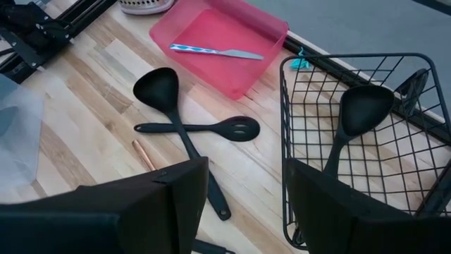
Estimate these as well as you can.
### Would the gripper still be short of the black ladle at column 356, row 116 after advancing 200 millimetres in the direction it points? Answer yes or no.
yes

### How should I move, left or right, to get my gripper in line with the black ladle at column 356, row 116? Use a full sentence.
The lateral correction needed for the black ladle at column 356, row 116 is to the right.

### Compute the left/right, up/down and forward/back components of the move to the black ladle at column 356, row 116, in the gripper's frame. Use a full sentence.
The gripper should go 223 millimetres right, 68 millimetres down and 296 millimetres forward.

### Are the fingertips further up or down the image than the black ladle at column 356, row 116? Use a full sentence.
The fingertips are further down in the image.

